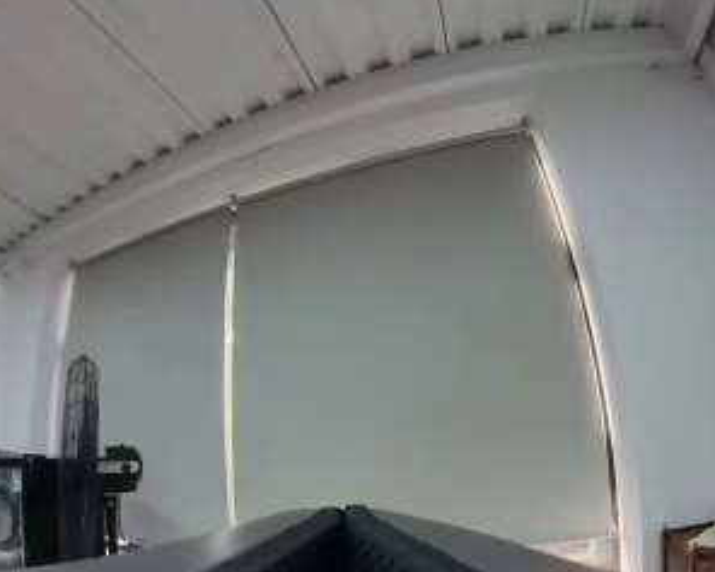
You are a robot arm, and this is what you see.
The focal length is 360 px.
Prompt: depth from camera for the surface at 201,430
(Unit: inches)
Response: Approx. 74.2in.

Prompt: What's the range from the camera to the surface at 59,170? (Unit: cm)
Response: Approx. 225.3cm.

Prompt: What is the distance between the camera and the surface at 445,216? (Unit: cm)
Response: Approx. 192.4cm.

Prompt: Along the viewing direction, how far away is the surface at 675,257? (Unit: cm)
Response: Approx. 133.7cm.

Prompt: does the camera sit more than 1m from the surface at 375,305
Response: Yes.

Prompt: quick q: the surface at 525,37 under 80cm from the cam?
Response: No.

